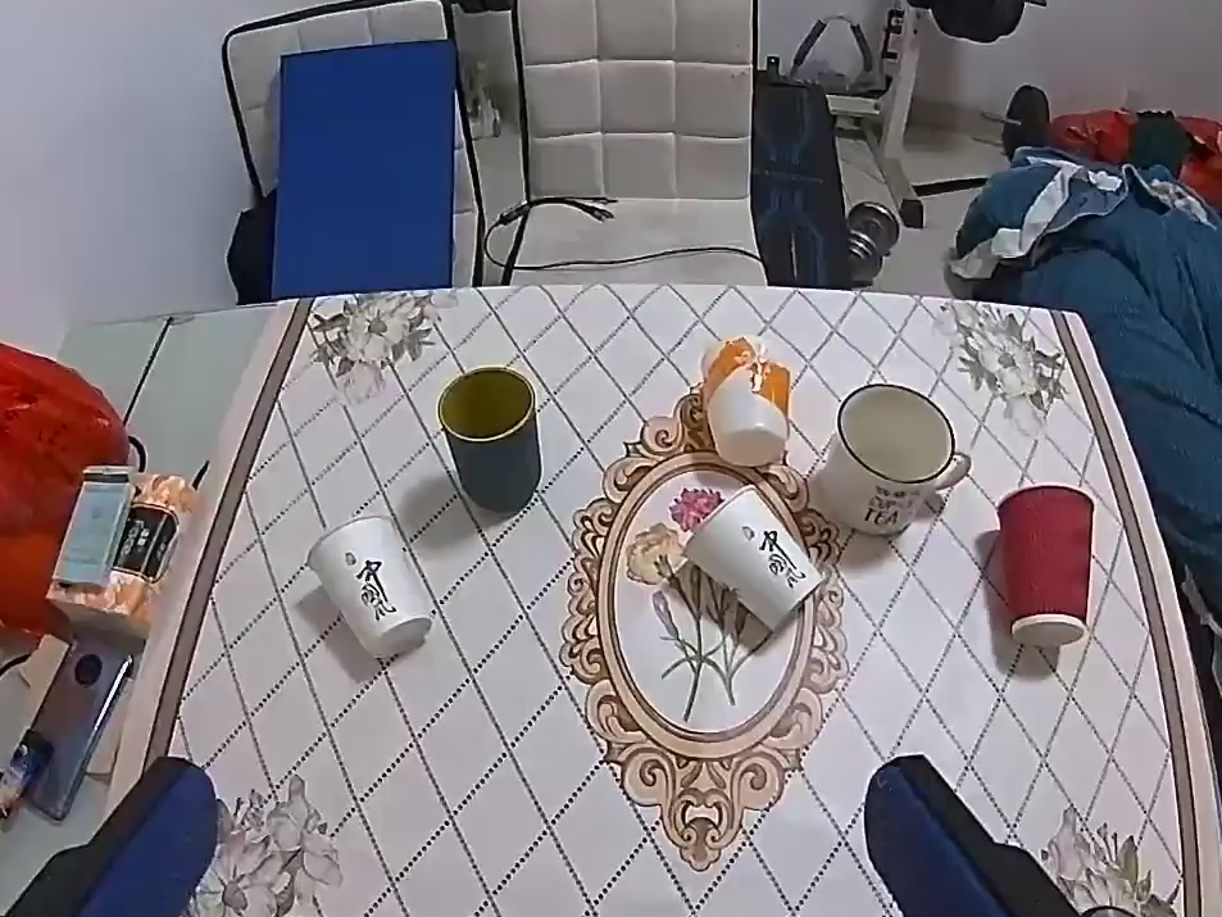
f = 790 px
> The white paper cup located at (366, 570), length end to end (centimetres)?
10.1
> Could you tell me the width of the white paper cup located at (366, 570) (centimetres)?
6.3
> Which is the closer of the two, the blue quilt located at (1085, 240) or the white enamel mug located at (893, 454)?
white enamel mug
